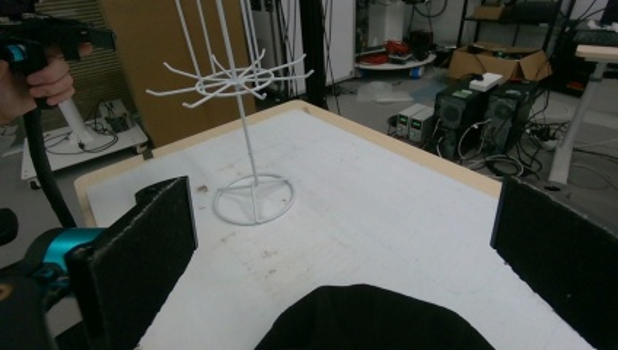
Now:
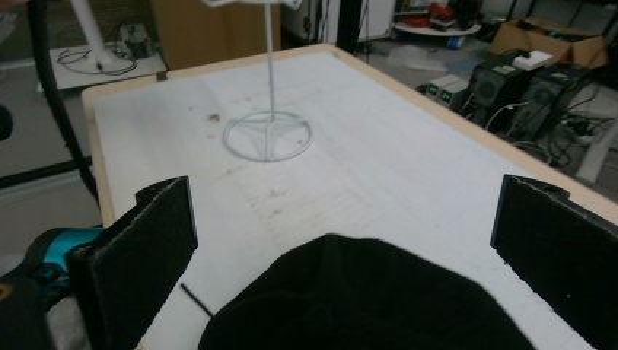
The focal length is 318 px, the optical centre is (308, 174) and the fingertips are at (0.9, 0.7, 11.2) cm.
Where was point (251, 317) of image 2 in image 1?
out of view
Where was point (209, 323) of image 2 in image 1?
out of view
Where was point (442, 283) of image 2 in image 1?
[423, 316]
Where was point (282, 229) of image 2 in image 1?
[278, 287]
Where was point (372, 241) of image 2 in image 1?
[360, 286]
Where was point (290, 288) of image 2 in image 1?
[292, 344]
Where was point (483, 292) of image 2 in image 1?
[458, 319]
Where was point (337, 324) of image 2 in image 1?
out of view
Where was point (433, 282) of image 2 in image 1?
[415, 316]
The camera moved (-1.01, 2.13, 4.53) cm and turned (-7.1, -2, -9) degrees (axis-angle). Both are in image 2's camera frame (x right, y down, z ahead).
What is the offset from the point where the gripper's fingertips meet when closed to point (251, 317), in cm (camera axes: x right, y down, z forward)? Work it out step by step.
Match in image 1: out of view, so can't triangulate
Depth ≈ 22.1 cm
Right of the camera = (x - centre x) × depth / focal length = (251 - 308) × 22.1 / 318 = -4.0 cm
Down from the camera = (y - centre y) × depth / focal length = (317 - 174) × 22.1 / 318 = 9.9 cm
Offset = (right, down, depth) - fingertips = (-4.0, 9.9, 22.1) - (0.9, 0.7, 11.2) = (-4.9, 9.2, 10.9) cm
Is that point where the fingertips would close? no
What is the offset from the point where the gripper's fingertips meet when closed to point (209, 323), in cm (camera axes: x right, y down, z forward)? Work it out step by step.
Match in image 1: out of view, so can't triangulate
Depth ≈ 24.4 cm
Right of the camera = (x - centre x) × depth / focal length = (209 - 308) × 24.4 / 318 = -7.6 cm
Down from the camera = (y - centre y) × depth / focal length = (323 - 174) × 24.4 / 318 = 11.4 cm
Offset = (right, down, depth) - fingertips = (-7.6, 11.4, 24.4) - (0.9, 0.7, 11.2) = (-8.5, 10.7, 13.2) cm
Is that point where the fingertips would close? no
